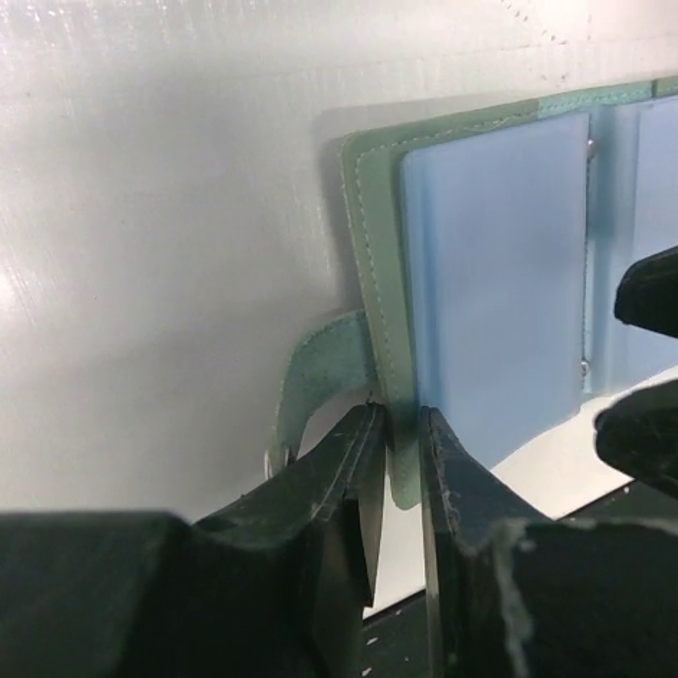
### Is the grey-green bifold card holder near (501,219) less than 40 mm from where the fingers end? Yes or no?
No

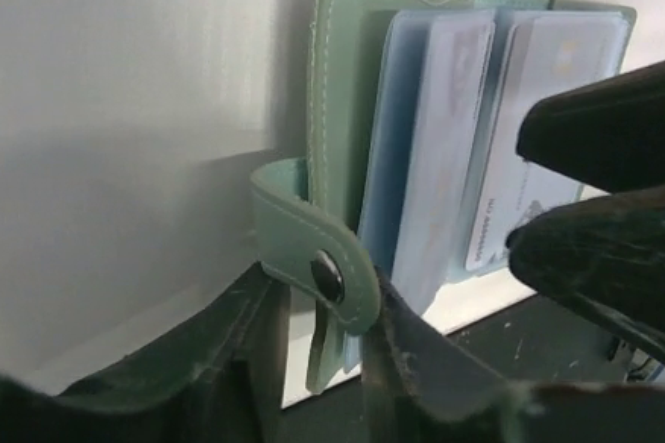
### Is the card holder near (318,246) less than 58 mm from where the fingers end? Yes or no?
Yes

